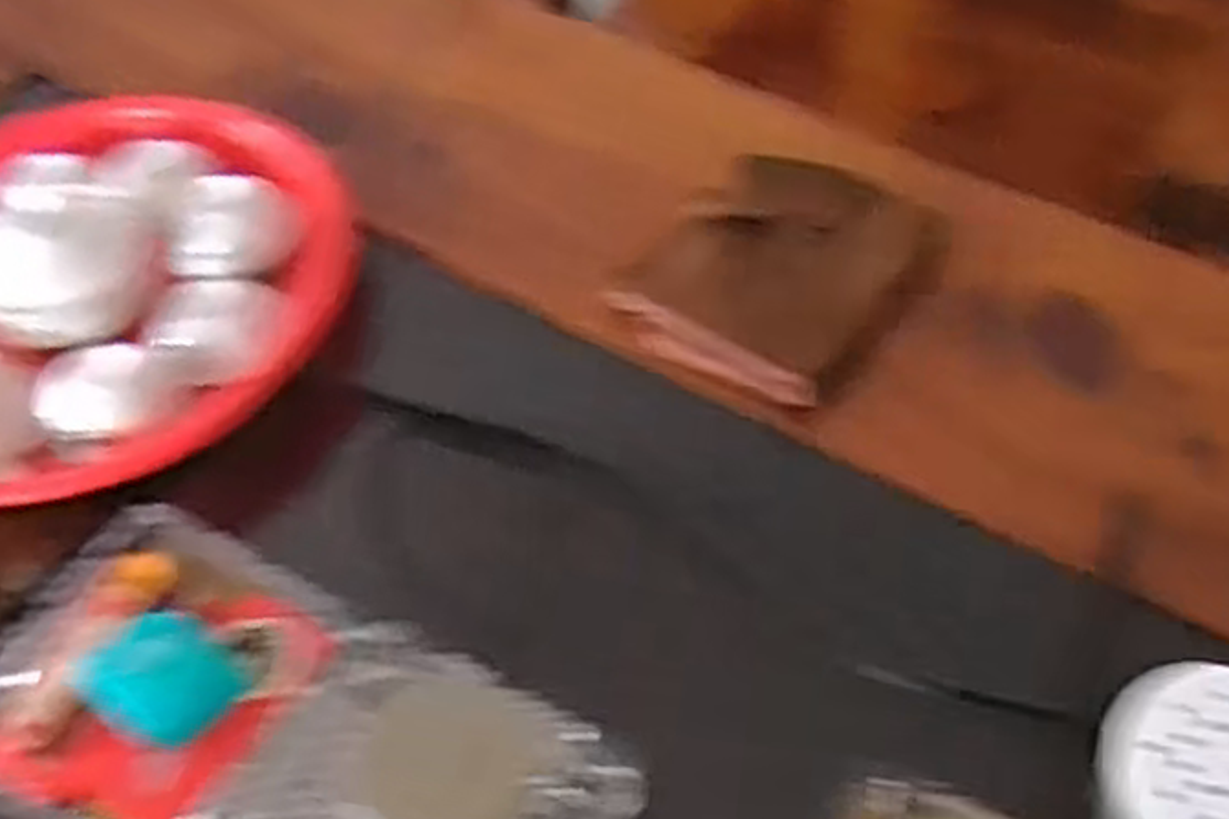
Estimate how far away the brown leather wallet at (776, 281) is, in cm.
63.8
